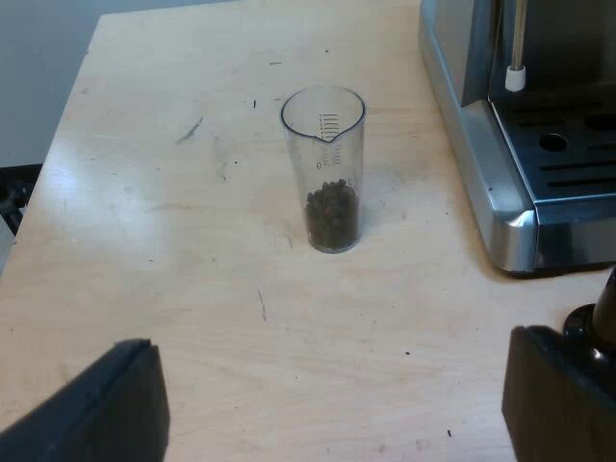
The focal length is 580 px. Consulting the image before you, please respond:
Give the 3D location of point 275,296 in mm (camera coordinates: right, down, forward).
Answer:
(-28, 36, 403)

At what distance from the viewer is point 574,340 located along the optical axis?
1.158 ft

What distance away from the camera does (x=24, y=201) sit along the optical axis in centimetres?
113.9

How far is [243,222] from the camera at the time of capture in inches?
17.78

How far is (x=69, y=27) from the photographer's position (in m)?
1.193

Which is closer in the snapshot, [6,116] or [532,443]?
[532,443]

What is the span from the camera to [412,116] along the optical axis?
51.8 centimetres

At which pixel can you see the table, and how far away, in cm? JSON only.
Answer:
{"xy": [163, 249], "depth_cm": 44.0}

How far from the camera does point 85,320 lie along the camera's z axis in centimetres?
40.3

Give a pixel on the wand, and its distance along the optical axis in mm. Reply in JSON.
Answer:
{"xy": [517, 43], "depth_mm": 380}

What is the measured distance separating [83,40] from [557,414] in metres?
1.311

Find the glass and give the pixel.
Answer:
(323, 168)

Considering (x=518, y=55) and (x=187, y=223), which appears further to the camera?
(x=187, y=223)

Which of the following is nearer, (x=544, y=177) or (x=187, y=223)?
(x=544, y=177)

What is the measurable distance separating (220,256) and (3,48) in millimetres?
1070

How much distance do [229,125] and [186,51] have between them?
14.2 cm

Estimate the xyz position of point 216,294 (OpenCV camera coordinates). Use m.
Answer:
(-0.070, 0.034, 0.409)

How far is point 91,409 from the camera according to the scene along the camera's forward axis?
0.089 meters

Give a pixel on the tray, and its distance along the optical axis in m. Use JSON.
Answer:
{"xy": [568, 144], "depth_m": 0.396}

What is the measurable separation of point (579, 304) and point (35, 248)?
39.4 centimetres

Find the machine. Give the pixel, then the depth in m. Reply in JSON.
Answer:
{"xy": [481, 164], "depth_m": 0.399}

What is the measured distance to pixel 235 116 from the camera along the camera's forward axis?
1.769 ft
